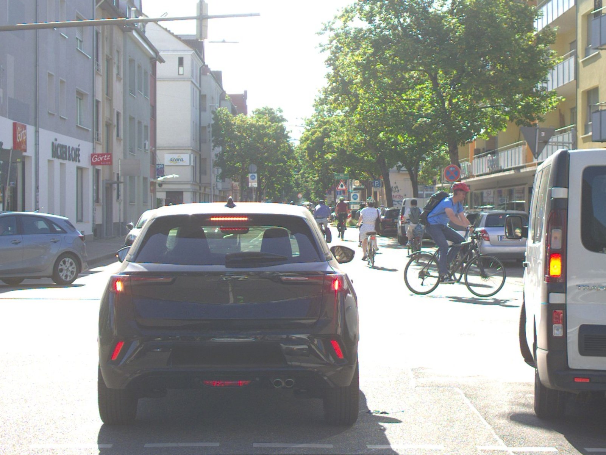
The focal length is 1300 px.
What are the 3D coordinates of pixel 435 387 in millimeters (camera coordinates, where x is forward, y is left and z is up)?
(10938, -1114, -1340)

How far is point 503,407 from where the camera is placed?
994 centimetres

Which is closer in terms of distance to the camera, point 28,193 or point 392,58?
point 28,193

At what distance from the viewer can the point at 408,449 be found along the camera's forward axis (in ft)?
26.9

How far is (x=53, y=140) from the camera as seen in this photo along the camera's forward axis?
41159mm

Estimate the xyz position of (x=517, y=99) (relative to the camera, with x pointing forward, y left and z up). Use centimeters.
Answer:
(4405, -729, 431)

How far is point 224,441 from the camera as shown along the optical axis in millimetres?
8422

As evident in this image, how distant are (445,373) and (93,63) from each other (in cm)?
3888

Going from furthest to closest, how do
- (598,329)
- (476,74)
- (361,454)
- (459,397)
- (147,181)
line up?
(147,181) > (476,74) > (459,397) > (598,329) > (361,454)

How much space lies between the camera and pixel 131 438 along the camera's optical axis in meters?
8.50

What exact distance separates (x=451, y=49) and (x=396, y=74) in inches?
86.4

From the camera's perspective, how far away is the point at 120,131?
188 ft

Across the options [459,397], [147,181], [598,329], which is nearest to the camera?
[598,329]

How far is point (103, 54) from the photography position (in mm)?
50858

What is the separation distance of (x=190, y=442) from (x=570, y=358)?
2.53 metres

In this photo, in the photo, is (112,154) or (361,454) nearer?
(361,454)

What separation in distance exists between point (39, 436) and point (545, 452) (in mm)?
3277

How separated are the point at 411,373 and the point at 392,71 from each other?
32.2m

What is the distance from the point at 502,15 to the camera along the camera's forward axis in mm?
41200

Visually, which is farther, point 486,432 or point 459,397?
point 459,397

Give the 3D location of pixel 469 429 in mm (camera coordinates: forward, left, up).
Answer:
(8906, -1138, -1376)

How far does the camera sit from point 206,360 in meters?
8.22

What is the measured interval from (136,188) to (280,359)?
179 ft
